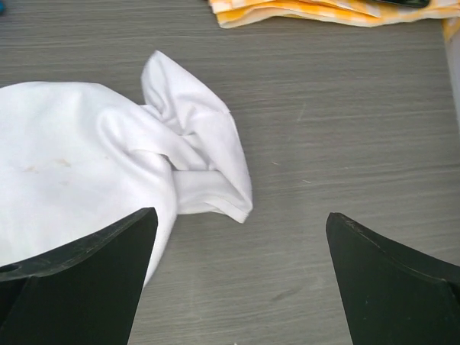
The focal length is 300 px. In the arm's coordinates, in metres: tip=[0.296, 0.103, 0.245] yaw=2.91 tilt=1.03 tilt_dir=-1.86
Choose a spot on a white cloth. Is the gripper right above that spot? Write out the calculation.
White cloth: pixel (90, 156)
Going straight down, the gripper lands at: (226, 225)
Gap right in the image: about -0.162 m
Gap up in the image: about 0.078 m
Image right, in the arm's axes = (cos(yaw), sin(yaw)) = (cos(2.91), sin(2.91)) = (-0.973, 0.230)
Image up, in the arm's axes = (-sin(yaw), cos(yaw)) = (-0.230, -0.973)
Move = gap right * image right + gap up * image up = -0.162 * (-0.973, 0.230) + 0.078 * (-0.230, -0.973) = (0.140, -0.113) m
Target = tip + move = (0.296, 0.103) + (0.140, -0.113) = (0.436, -0.010) m
Distance to move = sqrt(0.140^2 + (-0.113)^2) = 0.180 m
Lined up (within 0.02 m)? 0.180 >= 0.02, so no
